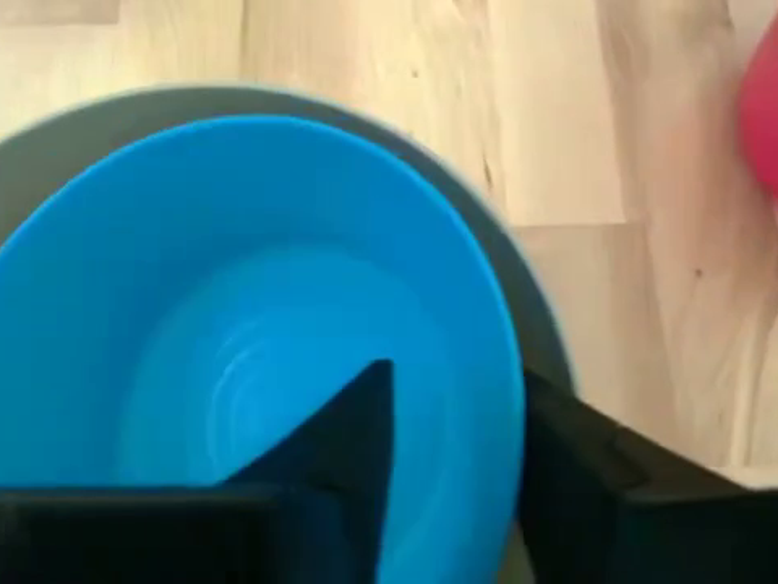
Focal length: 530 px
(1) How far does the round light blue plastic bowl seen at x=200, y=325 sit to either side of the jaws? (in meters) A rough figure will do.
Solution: Just about 0.06 m left.
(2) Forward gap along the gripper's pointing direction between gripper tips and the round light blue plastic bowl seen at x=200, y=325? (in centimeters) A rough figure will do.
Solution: Roughly 2 cm ahead of the tips.
